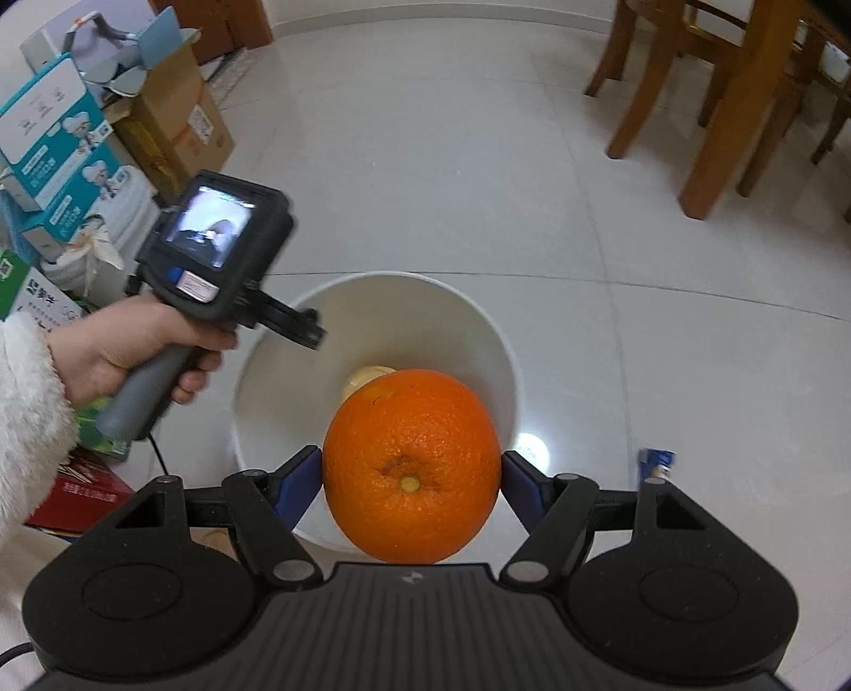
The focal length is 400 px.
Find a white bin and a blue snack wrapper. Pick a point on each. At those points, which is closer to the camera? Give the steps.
White bin: pixel (478, 340), depth: about 36.0 cm
Blue snack wrapper: pixel (657, 460), depth: about 46.9 cm
Comparison: 36.0 < 46.9
Answer: white bin
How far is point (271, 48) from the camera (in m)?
1.162
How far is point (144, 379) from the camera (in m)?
0.199
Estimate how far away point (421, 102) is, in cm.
87.4
